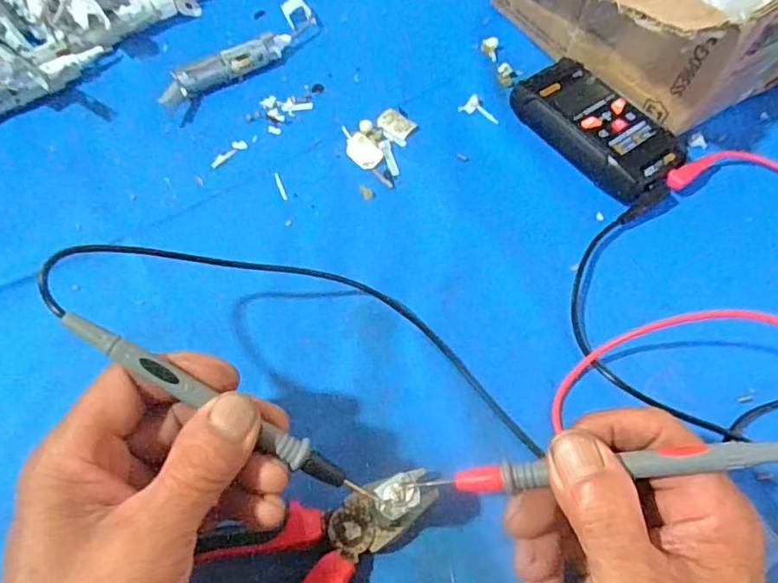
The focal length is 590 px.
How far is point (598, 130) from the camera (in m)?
0.40
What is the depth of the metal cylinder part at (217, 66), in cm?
43.5
